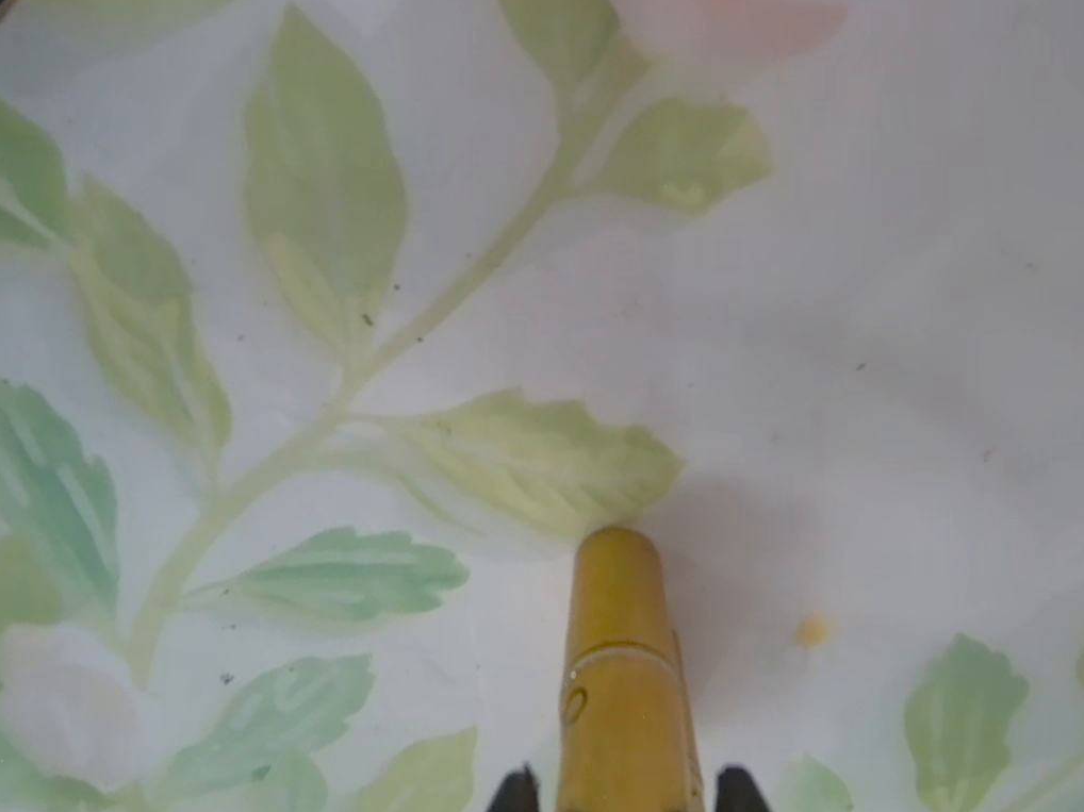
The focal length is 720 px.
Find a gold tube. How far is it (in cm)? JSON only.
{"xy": [633, 808], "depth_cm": 9.0}
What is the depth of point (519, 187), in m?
0.12
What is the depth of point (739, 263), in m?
0.12
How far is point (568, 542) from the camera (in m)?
0.14
